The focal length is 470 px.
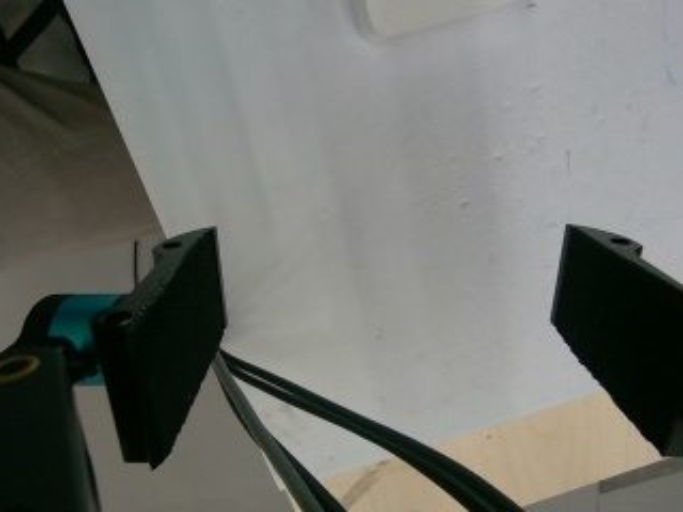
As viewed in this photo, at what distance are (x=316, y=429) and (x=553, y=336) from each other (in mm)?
175

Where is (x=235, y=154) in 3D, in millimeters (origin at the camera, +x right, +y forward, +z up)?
(-56, 248, 54)

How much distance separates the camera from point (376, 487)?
1.185 ft

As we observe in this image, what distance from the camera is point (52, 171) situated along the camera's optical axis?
35.2cm

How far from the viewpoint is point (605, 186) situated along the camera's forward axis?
0.285m

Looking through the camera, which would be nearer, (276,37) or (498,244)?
(276,37)

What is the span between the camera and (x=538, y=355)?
32.2 centimetres

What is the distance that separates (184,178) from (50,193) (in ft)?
0.581

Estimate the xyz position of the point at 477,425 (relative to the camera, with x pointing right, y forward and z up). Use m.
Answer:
(0.098, 0.335, -0.123)

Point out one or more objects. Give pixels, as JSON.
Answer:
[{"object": "strip", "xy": [425, 16]}]

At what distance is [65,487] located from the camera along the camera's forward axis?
0.046m

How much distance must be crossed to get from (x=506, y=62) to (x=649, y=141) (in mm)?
107

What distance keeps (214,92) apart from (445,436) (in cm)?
27.3

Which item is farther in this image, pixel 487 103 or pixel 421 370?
pixel 421 370

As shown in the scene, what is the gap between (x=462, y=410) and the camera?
1.077ft

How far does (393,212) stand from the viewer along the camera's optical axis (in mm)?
272

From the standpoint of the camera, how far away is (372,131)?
254mm

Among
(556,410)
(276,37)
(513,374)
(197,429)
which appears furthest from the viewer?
(197,429)
